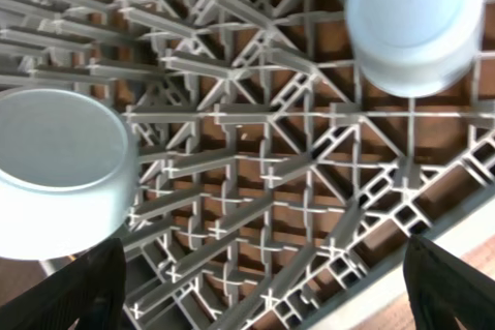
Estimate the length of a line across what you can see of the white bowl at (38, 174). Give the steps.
Real size ≈ 10.9 cm
Edges: (39, 88), (39, 260)
Size in pixels = 260 - 88 = 172 px
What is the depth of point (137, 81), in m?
0.334
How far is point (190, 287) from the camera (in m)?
0.321
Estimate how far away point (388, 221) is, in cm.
25.5
